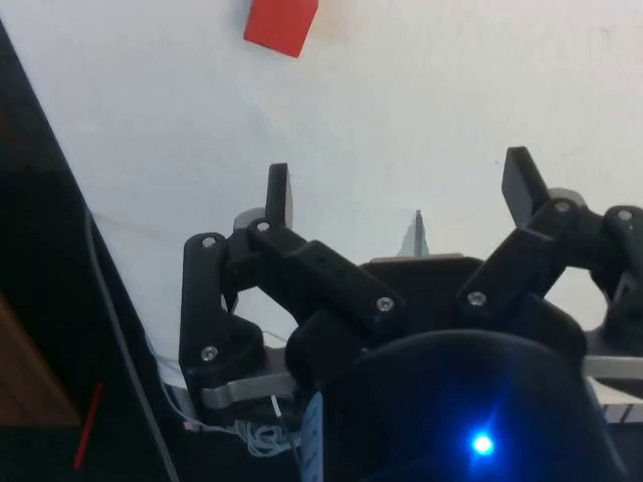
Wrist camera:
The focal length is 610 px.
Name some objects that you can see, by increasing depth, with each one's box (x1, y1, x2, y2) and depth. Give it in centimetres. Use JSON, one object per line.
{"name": "red block", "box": [244, 0, 318, 57], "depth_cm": 49.7}
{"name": "coiled white cable", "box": [146, 336, 300, 458], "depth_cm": 106.8}
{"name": "red stick", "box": [73, 382, 102, 470], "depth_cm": 116.1}

